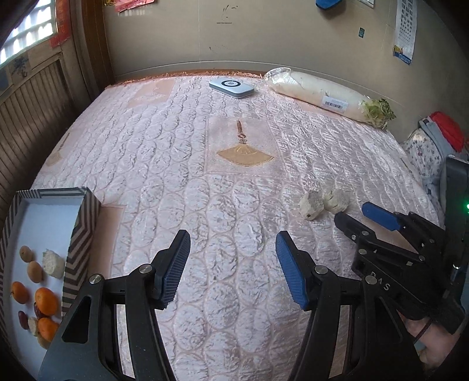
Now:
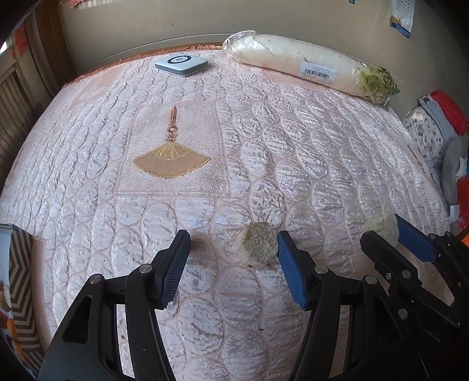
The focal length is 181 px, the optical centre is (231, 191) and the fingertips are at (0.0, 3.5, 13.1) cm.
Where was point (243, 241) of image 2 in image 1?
[307, 199]
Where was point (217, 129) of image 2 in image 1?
[272, 139]
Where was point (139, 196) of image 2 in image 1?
[228, 175]
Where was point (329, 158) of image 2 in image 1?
[343, 163]
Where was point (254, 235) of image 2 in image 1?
[312, 196]
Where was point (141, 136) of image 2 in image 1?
[217, 137]
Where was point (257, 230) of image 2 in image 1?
[313, 194]
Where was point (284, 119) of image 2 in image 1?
[313, 137]
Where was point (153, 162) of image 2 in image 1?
[233, 155]
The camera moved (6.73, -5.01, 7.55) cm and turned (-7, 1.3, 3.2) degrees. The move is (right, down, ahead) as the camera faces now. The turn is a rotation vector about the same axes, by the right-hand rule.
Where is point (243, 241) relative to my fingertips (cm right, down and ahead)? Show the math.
Match in image 1: (307, 199)
Lens distortion: small
Corrected for the turn = (307, 199) rotated by (7, -1.3, -3.2) degrees = (302, 173)
Parallax in y = 173 − 241 = -68 px
Pixels from centre = 173 − 191 = -18 px
Depth = (focal length × move down − pixels from centre × move ahead) ÷ parallax = (181 × (-5.01) − (-18) × 7.55) ÷ (-68) = (-906.81 − (-135.9)) ÷ (-68) = -770.91 ÷ (-68) = 11.3 cm
Right of the camera = (x − centre x) × depth ÷ focal length = (243 − 231) × 11.3 ÷ 181 = 0.7 cm
Down from the camera = (y − centre y) × depth ÷ focal length = (241 − 191) × 11.3 ÷ 181 = 3.1 cm
From the fingertips = (right, down, depth) − fingertips = (0.7, 3.1, 11.3) − (0.0, 3.5, 13.1) = (0.7, -0.4, -1.8) cm
Would closing now pinch that exact spot? yes
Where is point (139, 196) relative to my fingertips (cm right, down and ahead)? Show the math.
Match in image 1: (228, 175)
Lens distortion: too large to triangulate
Estimated depth ≈ 14.1 cm
Right of the camera ≈ -7.9 cm
Down from the camera ≈ 0.4 cm
From the fingertips = (right, down, depth) − fingertips = (-7.9, 0.4, 14.1) − (0.0, 3.5, 13.1) = (-7.9, -3.1, 1.0) cm
Would closing now pinch that exact spot? no
